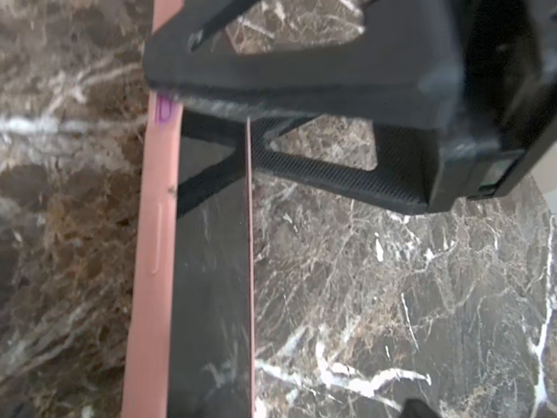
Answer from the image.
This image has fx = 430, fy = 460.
Depth estimate for the point at (350, 104), please. In cm, please.
=> 9.6
From this vantage point, how far off is the point at (55, 301) in cm?
=> 13.0
I need the actual distance from the point at (55, 301) to the point at (350, 104), not the on-screen one. In cm, please.
=> 10.4
Give me the depth of the point at (289, 19). In cm, please.
=> 25.3
